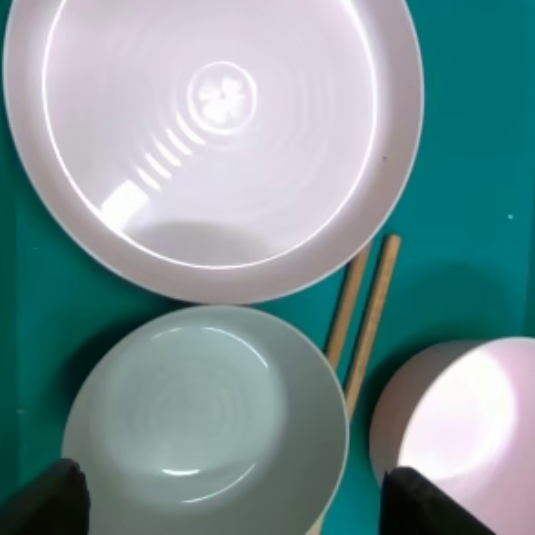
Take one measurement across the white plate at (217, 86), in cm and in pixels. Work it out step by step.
Actual size ≈ 18.1 cm
Opposite edges: (11, 128), (419, 128)
Apparent size = 419 - 11 = 408 px
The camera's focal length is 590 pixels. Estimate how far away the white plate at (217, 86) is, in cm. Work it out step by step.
Distance from the camera = focal length × actual size / apparent size = 590 × 18.1 / 408 = 26.2 cm
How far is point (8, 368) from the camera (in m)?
0.255
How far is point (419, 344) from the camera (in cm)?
31.7
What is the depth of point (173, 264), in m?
0.266
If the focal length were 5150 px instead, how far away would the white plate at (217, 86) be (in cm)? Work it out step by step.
Distance from the camera = focal length × actual size / apparent size = 5150 × 18.1 / 408 = 228.5 cm
